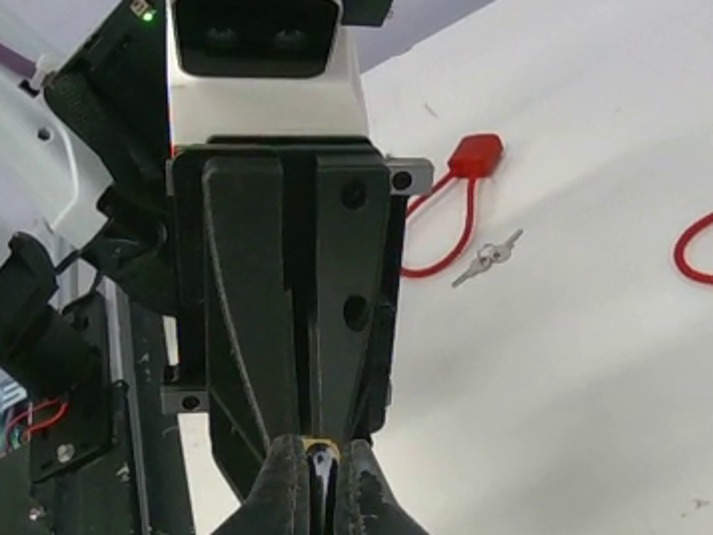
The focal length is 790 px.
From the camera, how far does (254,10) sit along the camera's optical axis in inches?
7.83

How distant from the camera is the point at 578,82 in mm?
656

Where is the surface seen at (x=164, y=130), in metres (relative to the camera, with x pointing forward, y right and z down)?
(0.291, -0.070, -0.050)

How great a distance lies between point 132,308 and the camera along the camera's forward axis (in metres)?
0.685

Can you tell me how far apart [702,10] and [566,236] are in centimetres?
25.9

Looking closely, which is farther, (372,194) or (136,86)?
(136,86)

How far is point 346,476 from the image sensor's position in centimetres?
11.4

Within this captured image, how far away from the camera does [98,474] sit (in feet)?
1.794

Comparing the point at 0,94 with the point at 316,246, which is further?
the point at 0,94

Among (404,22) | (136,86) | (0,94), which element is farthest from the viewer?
(404,22)

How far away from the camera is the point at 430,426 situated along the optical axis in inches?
18.44

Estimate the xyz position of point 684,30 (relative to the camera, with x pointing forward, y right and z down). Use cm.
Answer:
(64.9, 25.9, -18.6)

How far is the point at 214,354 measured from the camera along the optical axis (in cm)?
23.3

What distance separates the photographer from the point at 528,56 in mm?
713

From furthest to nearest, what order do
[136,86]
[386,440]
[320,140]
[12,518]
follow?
[12,518], [386,440], [136,86], [320,140]

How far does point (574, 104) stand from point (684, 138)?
103mm

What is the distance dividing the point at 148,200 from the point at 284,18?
14.9 centimetres

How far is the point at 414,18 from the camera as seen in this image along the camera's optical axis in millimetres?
864

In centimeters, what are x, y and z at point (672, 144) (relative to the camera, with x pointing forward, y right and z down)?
(56.1, 21.9, -8.4)

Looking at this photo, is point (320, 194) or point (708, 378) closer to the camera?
point (320, 194)

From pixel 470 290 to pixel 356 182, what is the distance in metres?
0.330

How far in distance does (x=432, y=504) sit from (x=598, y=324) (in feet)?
0.489

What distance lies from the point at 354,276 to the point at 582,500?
9.65 inches
